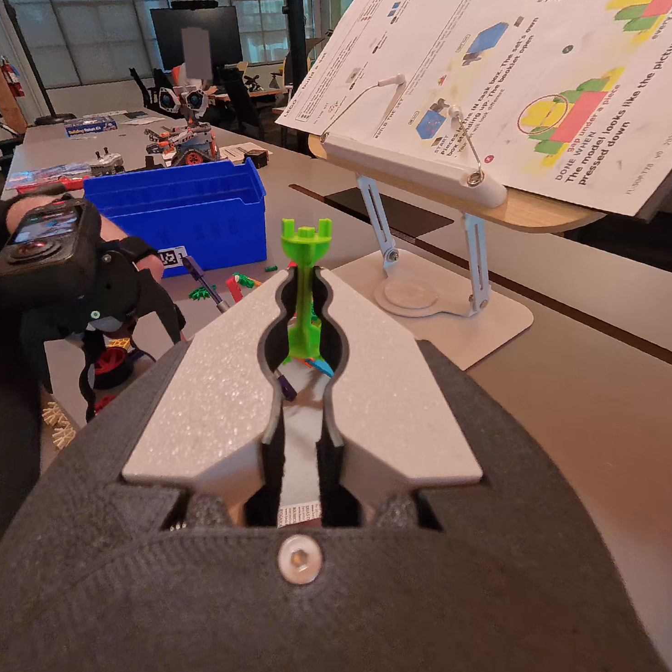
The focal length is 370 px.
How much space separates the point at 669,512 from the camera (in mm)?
266

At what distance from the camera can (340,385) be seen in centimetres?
8.3

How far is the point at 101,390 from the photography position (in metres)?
0.344

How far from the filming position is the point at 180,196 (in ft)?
2.023

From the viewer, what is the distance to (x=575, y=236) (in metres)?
1.276

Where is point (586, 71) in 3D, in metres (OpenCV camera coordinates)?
(0.164, -0.176, 0.244)

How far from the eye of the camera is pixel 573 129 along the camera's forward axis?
23.9 cm

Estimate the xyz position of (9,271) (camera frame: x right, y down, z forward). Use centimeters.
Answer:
(-16.3, -3.3, 16.8)

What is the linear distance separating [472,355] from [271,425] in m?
0.332

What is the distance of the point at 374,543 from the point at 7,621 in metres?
0.048

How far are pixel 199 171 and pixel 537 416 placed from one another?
1.983 feet

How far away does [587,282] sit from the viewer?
469 mm

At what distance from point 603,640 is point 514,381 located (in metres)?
0.324

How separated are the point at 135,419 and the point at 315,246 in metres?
0.083

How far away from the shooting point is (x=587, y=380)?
1.153ft

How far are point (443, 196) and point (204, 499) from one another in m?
0.288

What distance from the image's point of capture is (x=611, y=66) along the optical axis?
23.4 cm

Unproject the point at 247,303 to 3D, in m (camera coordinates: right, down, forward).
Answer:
(-0.027, -0.010, 0.106)
